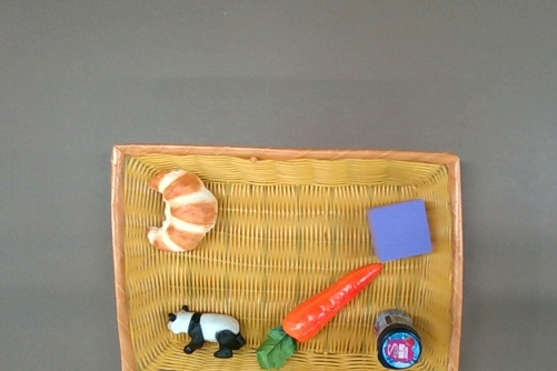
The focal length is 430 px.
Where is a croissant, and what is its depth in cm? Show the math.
Location: (189, 202)
Edges: (181, 251), (183, 171)
Apparent span = √((183 - 181)² + (251 - 171)²) = 80 px
Physical span ≈ 9.5 cm
Distance from the camera = focal length · physical span / apparent span = 430 · 9.5 / 80 = 51.1 cm
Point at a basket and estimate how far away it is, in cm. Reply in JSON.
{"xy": [290, 231], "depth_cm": 54.9}
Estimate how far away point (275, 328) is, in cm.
54.0
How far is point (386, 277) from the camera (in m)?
0.545
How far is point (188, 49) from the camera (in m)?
0.539
